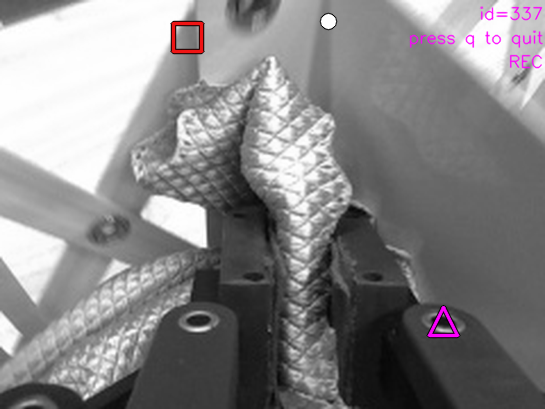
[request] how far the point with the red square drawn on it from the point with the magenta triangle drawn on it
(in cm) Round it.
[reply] I get 6 cm.
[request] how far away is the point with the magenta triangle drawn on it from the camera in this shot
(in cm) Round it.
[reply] About 7 cm.
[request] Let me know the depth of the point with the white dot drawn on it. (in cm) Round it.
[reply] Roughly 9 cm from the viewpoint.
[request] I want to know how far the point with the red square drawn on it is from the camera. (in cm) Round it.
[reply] About 8 cm.
